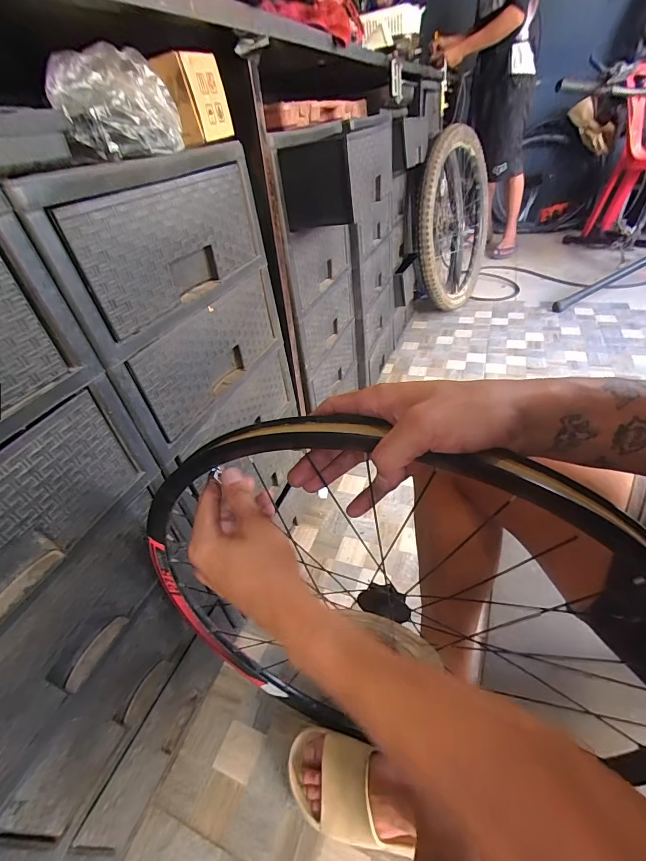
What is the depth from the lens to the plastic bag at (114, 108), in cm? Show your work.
Opposite edges: (48, 100), (174, 100)
True size across the view ~ 12.9 cm
Size in the image = 174 - 48 = 126 px
Focal length ~ 370 px
Distance = focal length * true size / size in the image = 370 * 12.9 / 126 = 37.9 cm
